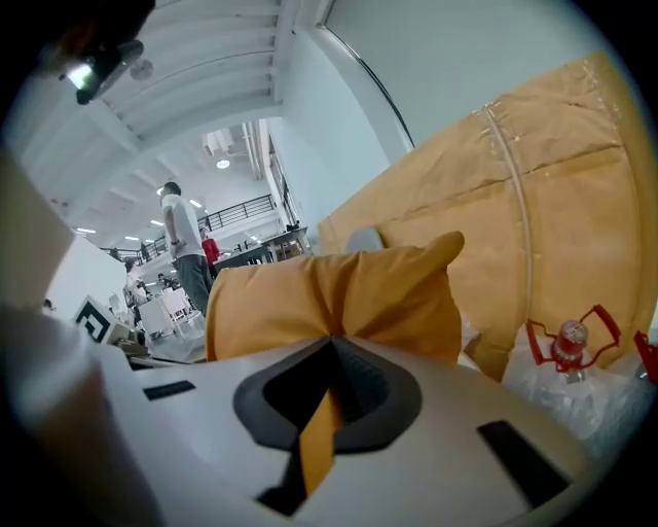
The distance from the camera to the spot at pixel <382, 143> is 62.5 cm.
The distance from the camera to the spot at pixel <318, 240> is 185.0 cm.
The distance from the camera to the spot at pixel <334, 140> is 92.7 cm.
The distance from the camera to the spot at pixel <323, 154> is 114.9 cm.
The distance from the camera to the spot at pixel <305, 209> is 221.8 cm.
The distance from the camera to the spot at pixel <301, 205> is 233.1 cm.
